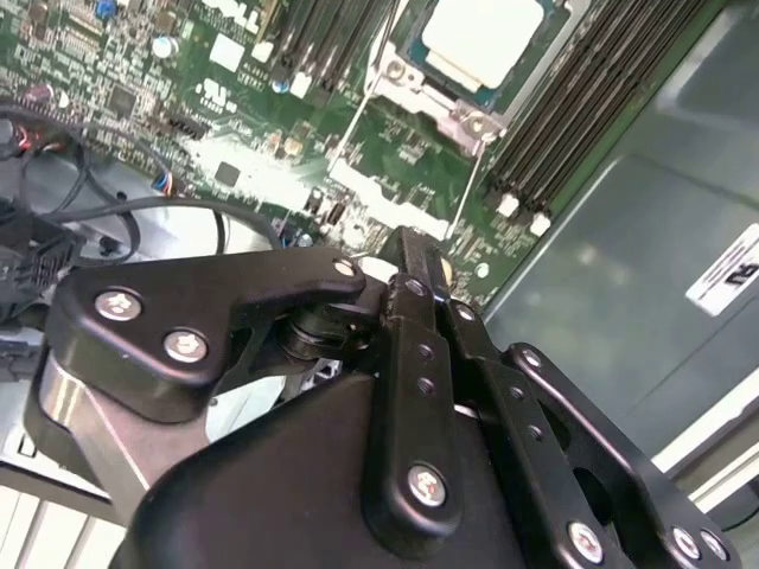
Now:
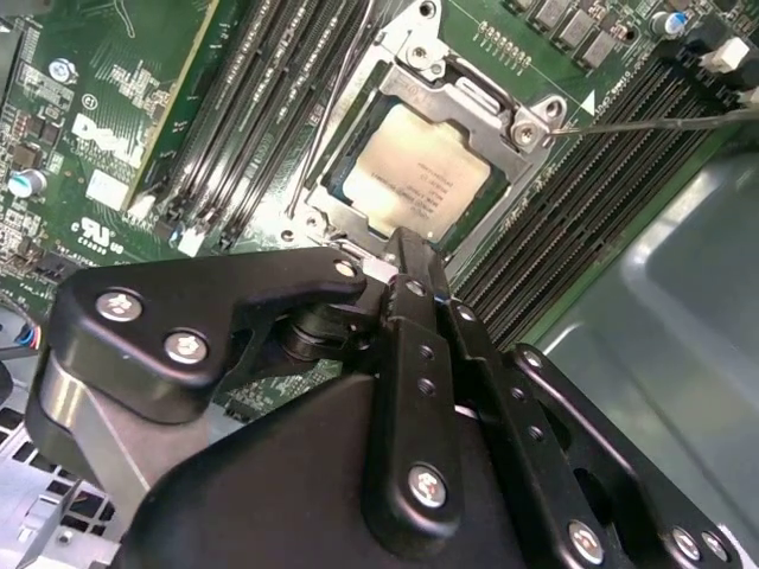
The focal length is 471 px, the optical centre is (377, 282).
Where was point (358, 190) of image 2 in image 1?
[434, 38]
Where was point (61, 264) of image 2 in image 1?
[185, 123]
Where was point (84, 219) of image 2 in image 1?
[207, 81]
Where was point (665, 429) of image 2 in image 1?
[701, 192]
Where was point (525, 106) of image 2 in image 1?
out of view
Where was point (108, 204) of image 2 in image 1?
[226, 66]
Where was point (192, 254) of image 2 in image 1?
[301, 95]
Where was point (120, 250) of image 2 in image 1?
[234, 109]
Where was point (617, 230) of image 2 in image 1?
[650, 71]
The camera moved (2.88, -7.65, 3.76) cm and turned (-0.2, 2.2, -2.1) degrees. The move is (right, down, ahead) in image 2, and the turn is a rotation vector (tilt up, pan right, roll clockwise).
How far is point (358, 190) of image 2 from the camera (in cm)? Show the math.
Match in image 1: (434, 38)
Lens distortion: small
With the camera's turn undone = (434, 38) rotated by (0.2, -2.2, 2.1) degrees = (425, 39)
Shift in y = 39 - 190 = -151 px
Pixels from centre = 39 - 282 = -243 px
Depth = (focal length · move down - pixels from centre · move ahead) / shift = (471 · (-7.65) - (-243) · 3.76) / (-151) = (-3603.15 - (-913.68)) / (-151) = -2689.47 / (-151) = 17.8 cm
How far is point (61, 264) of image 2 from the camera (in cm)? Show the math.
Match in image 1: (185, 123)
Lens distortion: small
With the camera's turn undone = (185, 123) rotated by (0.2, -2.2, 2.1) degrees = (169, 111)
Shift in y = 111 - 264 = -153 px
Pixels from centre = 111 - 282 = -171 px
Depth = (focal length · move down - pixels from centre · move ahead) / shift = (471 · (-7.65) - (-171) · 3.76) / (-153) = (-3603.15 - (-642.96)) / (-153) = -2960.19 / (-153) = 19.3 cm
